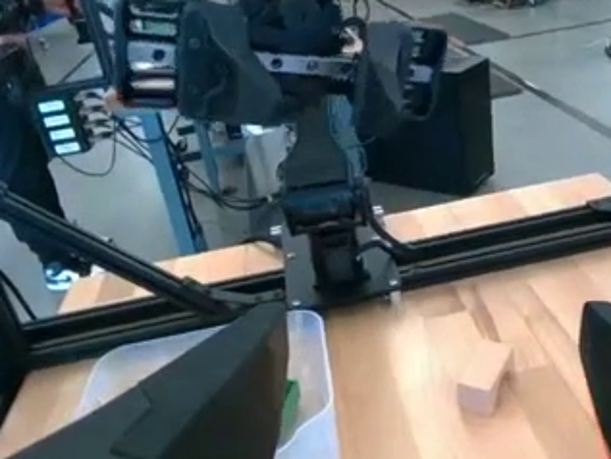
* **estimated depth of the point at 185,388 (millimeters):** 75
* **straight-line distance the point at 216,367 to the tan block at 486,375 (millimeters):** 457
* **Euclidean the point at 584,209–the point at 579,58 (millimeters):** 3839
* **the tan block at 486,375 vs the point at 124,369 closest:** tan block at 486,375
